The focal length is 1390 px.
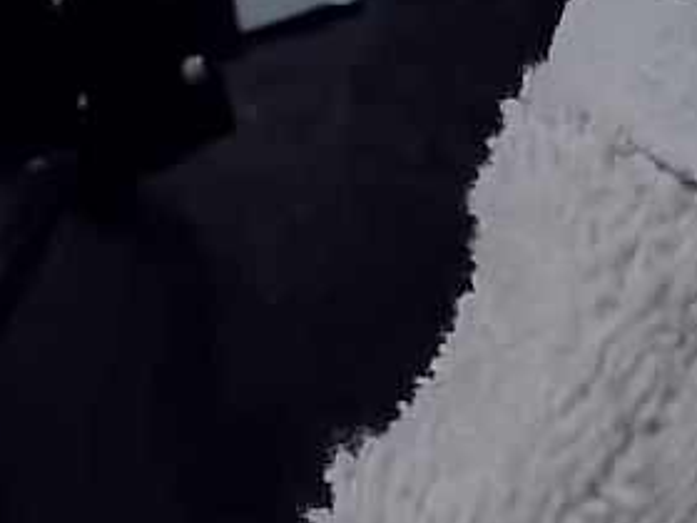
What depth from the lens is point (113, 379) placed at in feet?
1.22

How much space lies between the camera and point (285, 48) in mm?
352

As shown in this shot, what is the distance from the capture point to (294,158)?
333 mm

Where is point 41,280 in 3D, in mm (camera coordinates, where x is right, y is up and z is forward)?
(-98, -4, 426)

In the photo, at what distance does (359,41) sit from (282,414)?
0.299ft

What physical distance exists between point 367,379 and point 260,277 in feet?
0.17

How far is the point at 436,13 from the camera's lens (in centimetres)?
30.7

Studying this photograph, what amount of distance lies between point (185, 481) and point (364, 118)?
9.7cm

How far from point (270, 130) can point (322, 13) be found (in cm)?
12.5

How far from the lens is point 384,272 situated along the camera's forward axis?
294 mm

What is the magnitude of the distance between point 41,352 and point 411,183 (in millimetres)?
165

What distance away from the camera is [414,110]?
30.3 centimetres

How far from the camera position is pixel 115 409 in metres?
0.37

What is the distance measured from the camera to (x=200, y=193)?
0.36 metres

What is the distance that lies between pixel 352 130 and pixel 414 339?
0.203 feet

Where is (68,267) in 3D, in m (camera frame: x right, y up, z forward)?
(-0.086, -0.001, 0.413)

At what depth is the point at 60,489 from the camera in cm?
37.9

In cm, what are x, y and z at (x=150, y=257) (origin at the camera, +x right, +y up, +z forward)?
(-5.4, 0.2, 37.3)
